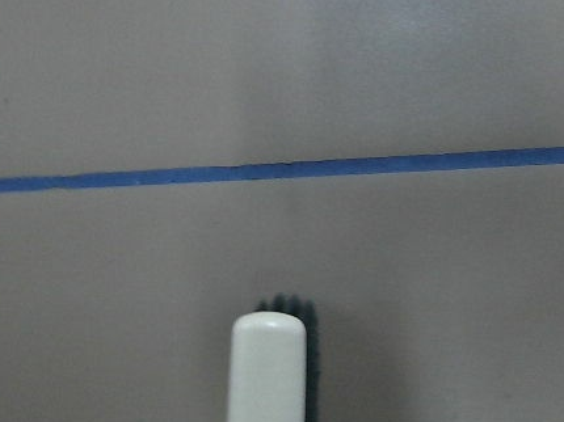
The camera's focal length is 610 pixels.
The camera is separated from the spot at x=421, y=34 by 36.4 cm.
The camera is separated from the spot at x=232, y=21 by 39.1 cm.
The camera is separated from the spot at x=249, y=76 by 38.6 cm.
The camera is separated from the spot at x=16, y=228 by 41.5 cm.
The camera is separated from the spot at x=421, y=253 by 35.6 cm.
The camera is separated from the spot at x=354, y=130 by 36.9 cm.
